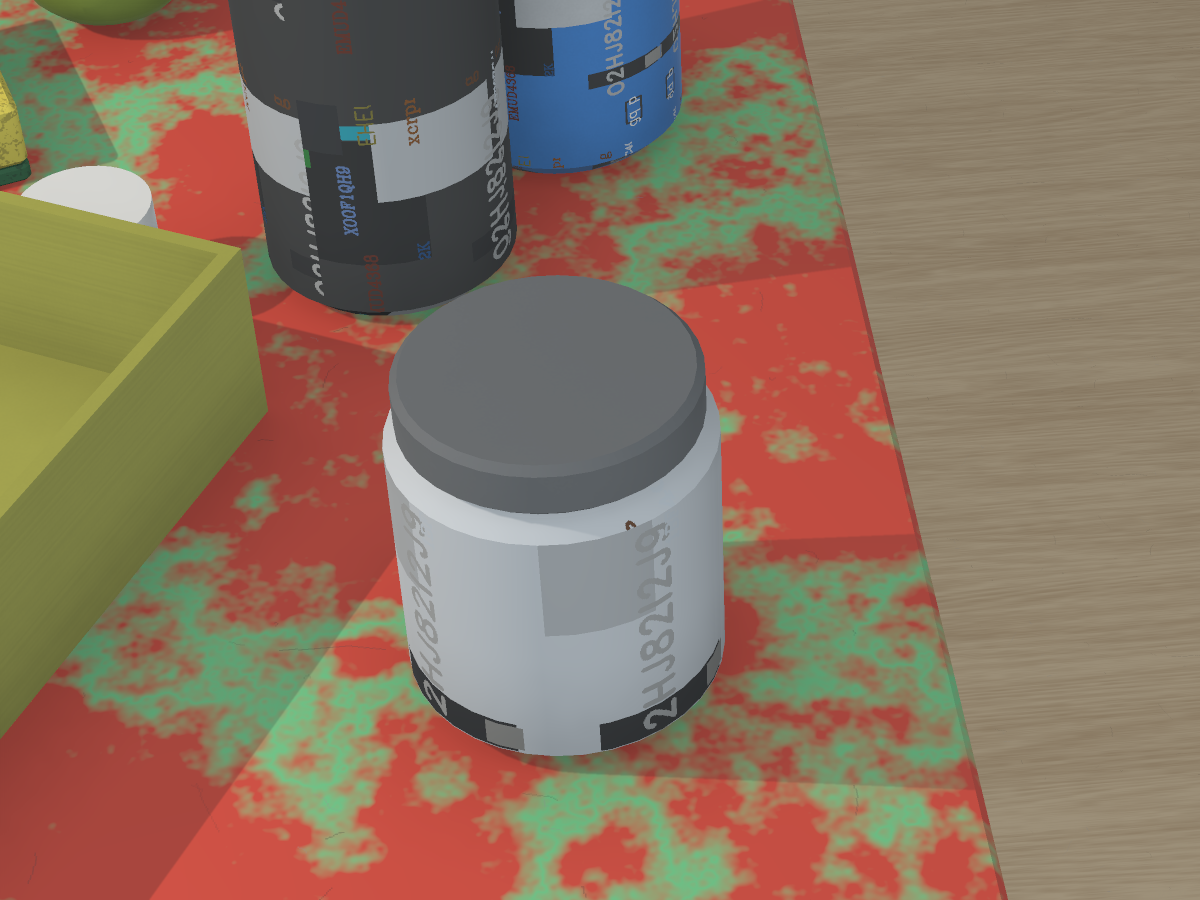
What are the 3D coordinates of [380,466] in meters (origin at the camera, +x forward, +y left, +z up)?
(0.743, 0.063, -0.005)

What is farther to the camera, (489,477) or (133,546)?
(133,546)

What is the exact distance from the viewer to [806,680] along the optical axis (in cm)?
67.2

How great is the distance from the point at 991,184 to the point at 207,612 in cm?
141.5

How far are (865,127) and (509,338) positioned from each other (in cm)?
150.8

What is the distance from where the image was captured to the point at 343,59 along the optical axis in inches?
28.73

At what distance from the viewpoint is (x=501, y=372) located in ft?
2.028

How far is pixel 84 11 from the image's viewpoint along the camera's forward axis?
0.907 meters

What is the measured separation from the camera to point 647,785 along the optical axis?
2.123 feet

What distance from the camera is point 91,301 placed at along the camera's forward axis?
2.491ft

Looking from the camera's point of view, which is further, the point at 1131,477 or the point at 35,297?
the point at 1131,477

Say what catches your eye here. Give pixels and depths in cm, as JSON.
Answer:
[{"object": "jar", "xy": [557, 514], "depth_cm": 60.2}]

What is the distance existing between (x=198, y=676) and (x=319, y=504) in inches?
2.80

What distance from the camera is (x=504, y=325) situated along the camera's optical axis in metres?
0.632

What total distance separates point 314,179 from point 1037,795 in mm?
912

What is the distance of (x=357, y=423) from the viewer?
0.758 metres

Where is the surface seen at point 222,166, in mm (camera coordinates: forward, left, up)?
(862, 125, 94)

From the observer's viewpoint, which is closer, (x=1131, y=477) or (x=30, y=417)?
(x=30, y=417)
